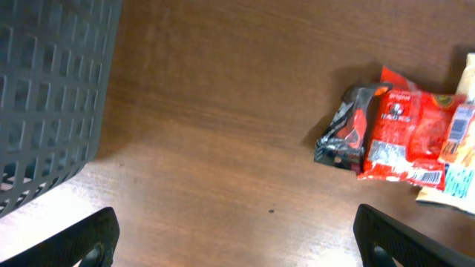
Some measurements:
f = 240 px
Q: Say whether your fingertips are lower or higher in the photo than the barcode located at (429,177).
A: Lower.
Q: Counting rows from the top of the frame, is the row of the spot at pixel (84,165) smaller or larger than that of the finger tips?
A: Smaller.
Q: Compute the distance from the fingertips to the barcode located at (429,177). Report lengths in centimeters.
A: About 35.5 centimeters.
